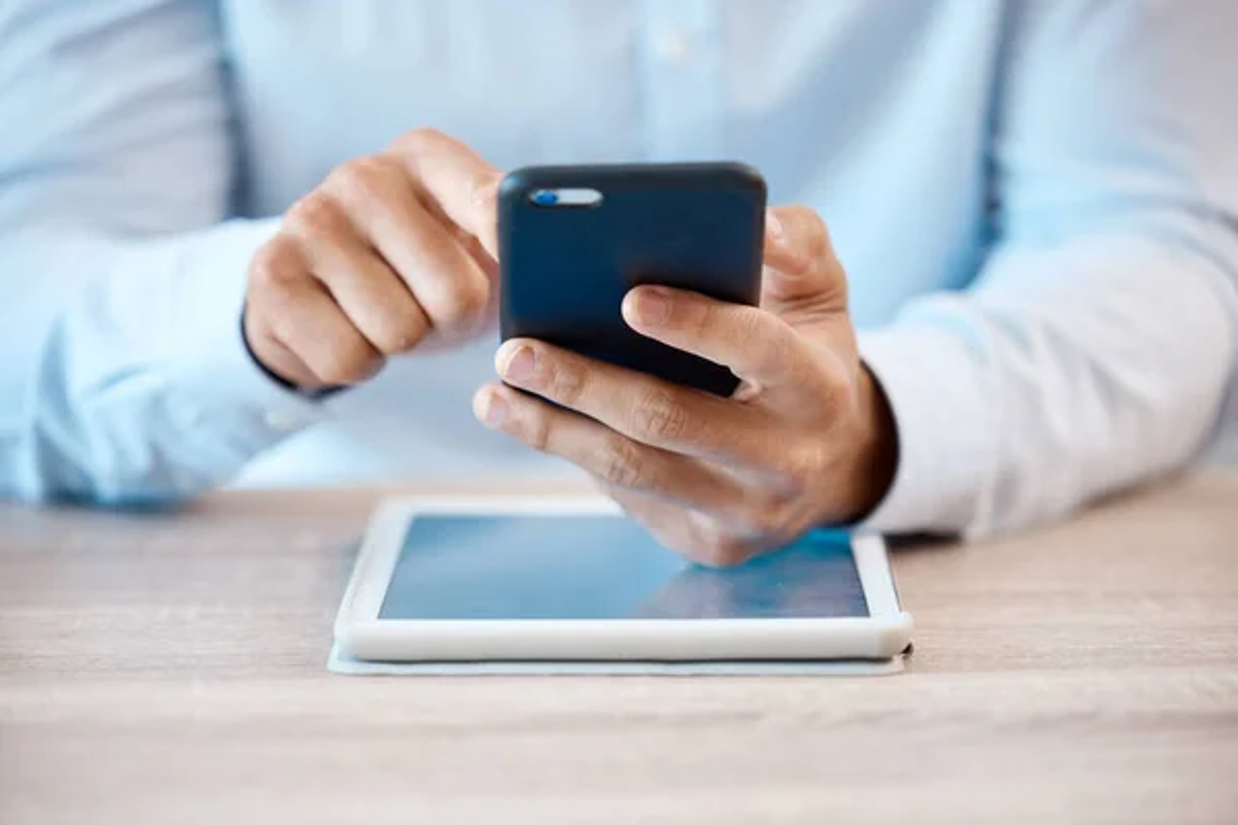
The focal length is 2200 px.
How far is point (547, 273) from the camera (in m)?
0.609
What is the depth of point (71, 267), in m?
0.815
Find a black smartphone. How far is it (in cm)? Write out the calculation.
Position in the image: (626, 252)
Edges: (500, 269), (762, 240)
Size in the image = sqrt((762 - 500)^2 + (269 - 240)^2) = 264 px
Real size: about 7.2 cm
Distance from the camera = focal length * real size / size in the image = 2200 * 7.2 / 264 = 60.0 cm
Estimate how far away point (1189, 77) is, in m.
0.816
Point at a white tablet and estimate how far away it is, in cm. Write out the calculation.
Position in the image: (603, 588)
Edges: (355, 576), (908, 617)
Size in the image = sqrt((908 - 355)^2 + (617 - 576)^2) = 555 px
Real size: about 16.3 cm
Distance from the camera = focal length * real size / size in the image = 2200 * 16.3 / 555 = 64.6 cm
